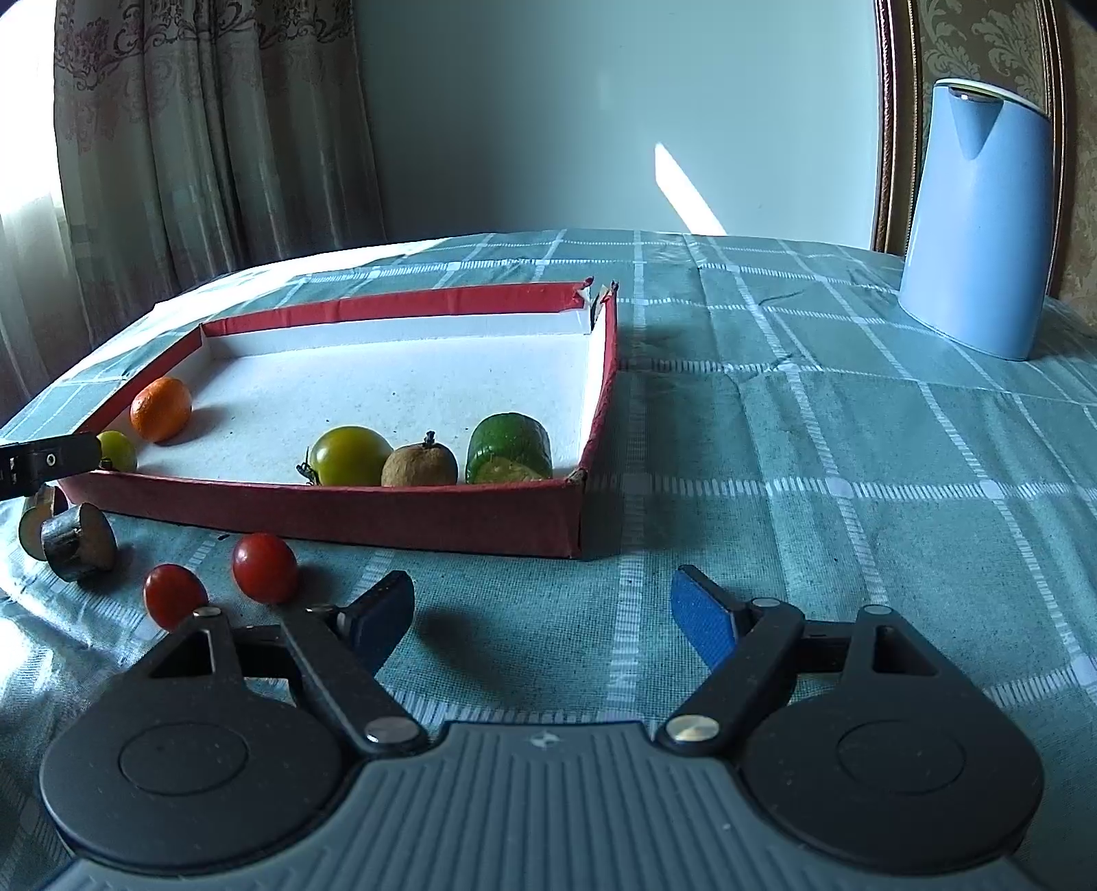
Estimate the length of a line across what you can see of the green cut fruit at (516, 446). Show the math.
Physical span ≈ 3.0 cm
Edges: (469, 449), (549, 445)
Span in pixels = √((549 − 469)² + (449 − 445)²) = 80 px
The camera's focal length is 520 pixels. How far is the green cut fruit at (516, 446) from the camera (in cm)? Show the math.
Depth = focal length × physical span / span in pixels = 520 × 3.0 / 80 = 19.5 cm
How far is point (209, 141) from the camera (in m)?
0.72
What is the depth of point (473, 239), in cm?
59.1
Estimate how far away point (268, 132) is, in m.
0.83
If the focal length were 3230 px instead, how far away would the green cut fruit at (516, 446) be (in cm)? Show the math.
Depth = focal length × physical span / span in pixels = 3230 × 3.0 / 80 = 121.1 cm
